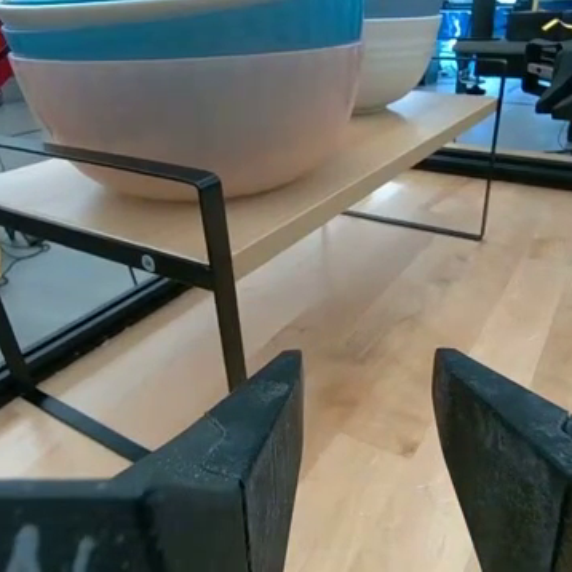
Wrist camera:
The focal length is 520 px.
- What left/right and up/down correction puts the light blue bowl at pixel 297,23 dead ahead of the jaws?
(A) 0.022 meters right, 0.085 meters down
(B) 0.022 meters left, 0.085 meters down
(C) 0.022 meters left, 0.085 meters up
(D) 0.022 meters right, 0.085 meters up
- (C)
- How far from the camera would you say the light blue bowl at pixel 297,23 is?
(A) 0.121 meters
(B) 0.206 meters
(C) 0.350 meters
(D) 0.071 meters
- (B)
